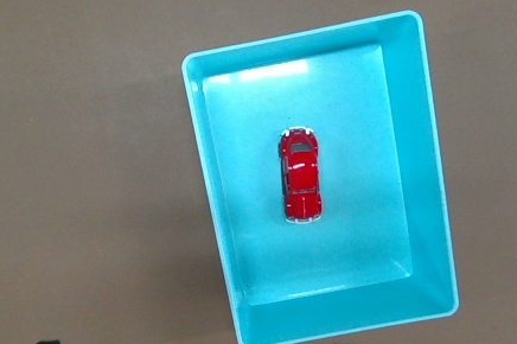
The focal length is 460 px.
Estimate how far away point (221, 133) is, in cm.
56.5
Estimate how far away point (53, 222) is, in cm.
58.3
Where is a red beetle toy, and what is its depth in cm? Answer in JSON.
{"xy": [301, 174], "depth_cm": 53.0}
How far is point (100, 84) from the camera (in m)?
0.56
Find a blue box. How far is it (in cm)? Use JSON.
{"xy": [427, 188], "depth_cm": 50.0}
